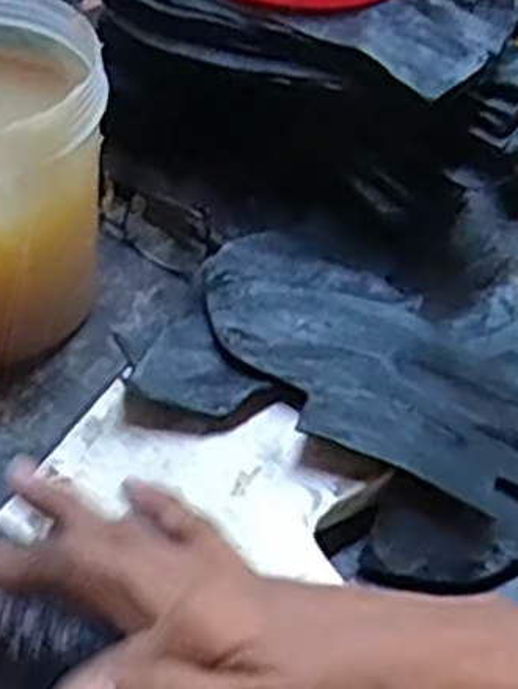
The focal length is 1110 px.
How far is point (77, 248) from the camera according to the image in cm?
48.7

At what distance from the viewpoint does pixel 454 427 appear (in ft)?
1.49

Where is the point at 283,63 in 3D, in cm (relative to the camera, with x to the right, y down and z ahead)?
(1.2, -13.5, 52.7)

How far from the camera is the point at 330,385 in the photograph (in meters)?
0.45

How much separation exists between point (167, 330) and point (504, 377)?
0.489 feet

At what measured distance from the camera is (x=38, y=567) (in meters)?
0.34

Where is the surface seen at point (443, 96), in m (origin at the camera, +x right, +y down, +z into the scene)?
(0.083, -0.111, 0.496)

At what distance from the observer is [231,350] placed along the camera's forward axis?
0.46 meters

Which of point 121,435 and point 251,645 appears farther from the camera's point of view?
point 121,435

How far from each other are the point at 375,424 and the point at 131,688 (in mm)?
173

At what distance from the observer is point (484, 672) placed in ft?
1.05

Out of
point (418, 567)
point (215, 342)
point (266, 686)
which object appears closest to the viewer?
point (266, 686)

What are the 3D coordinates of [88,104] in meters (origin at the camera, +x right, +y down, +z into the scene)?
(-0.068, -0.095, 0.435)

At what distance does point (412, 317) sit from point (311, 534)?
122 mm

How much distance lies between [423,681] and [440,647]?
1.4 centimetres

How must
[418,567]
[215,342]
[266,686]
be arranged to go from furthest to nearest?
[215,342] > [418,567] > [266,686]

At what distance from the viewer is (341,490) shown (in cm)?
43.0

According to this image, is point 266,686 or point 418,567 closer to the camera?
point 266,686

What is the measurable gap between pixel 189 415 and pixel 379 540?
88 millimetres

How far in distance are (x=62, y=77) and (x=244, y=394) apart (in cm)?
16.7

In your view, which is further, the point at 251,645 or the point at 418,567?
the point at 418,567

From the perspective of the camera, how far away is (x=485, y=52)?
0.50 meters

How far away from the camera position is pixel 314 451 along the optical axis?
43.6 centimetres
